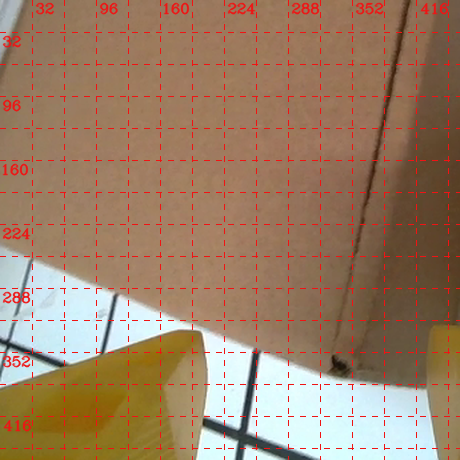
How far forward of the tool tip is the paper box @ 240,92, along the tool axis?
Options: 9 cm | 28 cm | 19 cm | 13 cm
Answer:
9 cm
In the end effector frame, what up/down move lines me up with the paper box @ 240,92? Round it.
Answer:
2 cm up
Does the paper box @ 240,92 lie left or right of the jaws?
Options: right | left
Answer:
left
